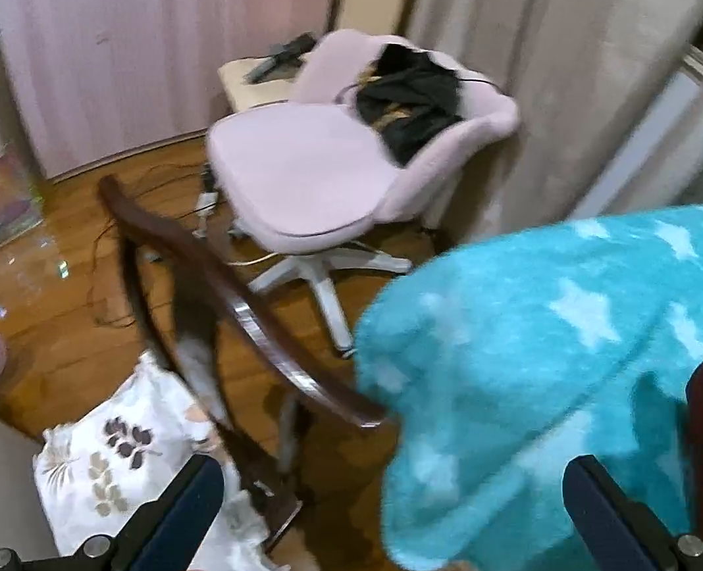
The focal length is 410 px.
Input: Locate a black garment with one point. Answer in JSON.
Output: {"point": [412, 95]}
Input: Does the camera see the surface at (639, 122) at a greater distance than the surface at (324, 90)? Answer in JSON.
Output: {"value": false}
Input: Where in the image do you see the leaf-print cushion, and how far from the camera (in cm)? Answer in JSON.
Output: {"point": [132, 470], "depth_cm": 44}
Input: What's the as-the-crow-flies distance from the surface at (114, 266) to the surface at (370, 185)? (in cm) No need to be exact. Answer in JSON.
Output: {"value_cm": 87}
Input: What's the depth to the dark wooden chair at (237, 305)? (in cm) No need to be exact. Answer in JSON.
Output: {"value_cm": 25}
